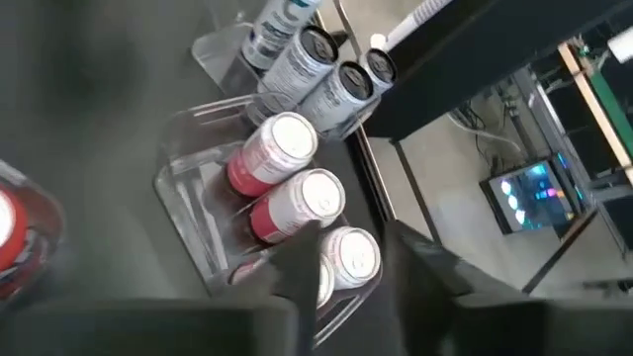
What is the depth value of the spot at pixel (139, 65) in cm? Leave out the unit. Answer: 40.1
What depth does the camera see the spot at pixel (538, 132) at in cm? Leave out the unit. Answer: 263.9
Compared with the spot at pixel (227, 20), is the spot at pixel (124, 34) farther from the camera? (Y/N) Answer: N.
Measure the straight-line distance from the spot at pixel (172, 56) to the spot at pixel (538, 132). Answer in cm. Leave out the unit. Answer: 299.6
does the spot at pixel (172, 56) sit further than 20 cm away from the lens
(Y/N) Answer: Y.
what's the real distance the spot at pixel (227, 20) to the spot at pixel (139, 65)
Answer in cm. Leave out the unit. Answer: 17.8
What depth does the camera see the spot at pixel (135, 16) at in cm? Leave out the unit. Answer: 42.2
how about the spot at pixel (250, 99), is it farther than 21 cm from the camera
(Y/N) Answer: Y.
